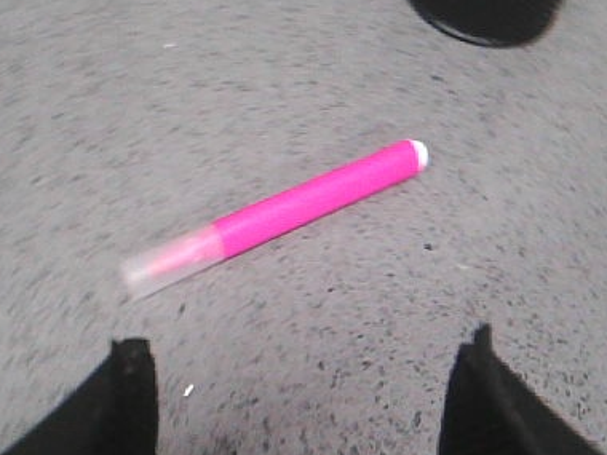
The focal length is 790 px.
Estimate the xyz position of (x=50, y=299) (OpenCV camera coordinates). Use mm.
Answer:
(-89, 25, 280)

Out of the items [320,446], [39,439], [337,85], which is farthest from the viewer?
[337,85]

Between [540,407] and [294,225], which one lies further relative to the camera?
[294,225]

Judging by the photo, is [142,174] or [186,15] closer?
[142,174]

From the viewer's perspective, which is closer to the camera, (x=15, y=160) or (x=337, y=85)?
(x=15, y=160)

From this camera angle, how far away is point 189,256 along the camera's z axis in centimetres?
28.4

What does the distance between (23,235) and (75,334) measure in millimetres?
45

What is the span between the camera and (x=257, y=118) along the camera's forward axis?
33.5 cm

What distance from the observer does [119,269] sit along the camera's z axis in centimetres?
29.0

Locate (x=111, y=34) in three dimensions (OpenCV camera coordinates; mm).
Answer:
(-86, -86, 348)

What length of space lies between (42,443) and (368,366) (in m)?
0.207

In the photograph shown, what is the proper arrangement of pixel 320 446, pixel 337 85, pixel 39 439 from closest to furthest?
pixel 39 439, pixel 320 446, pixel 337 85

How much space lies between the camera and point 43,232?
29.3 cm

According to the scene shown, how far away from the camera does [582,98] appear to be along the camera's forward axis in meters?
0.370

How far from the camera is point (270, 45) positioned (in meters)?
0.358

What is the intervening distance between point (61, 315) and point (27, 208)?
47mm

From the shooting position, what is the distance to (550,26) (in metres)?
0.384

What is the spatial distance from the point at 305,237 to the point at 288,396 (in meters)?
0.064

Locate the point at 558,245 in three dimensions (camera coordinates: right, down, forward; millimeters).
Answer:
(104, 7, 324)

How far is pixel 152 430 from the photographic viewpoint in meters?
0.109

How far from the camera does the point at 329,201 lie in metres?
0.306

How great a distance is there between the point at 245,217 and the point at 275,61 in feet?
0.310

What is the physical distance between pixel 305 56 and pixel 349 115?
1.50 inches
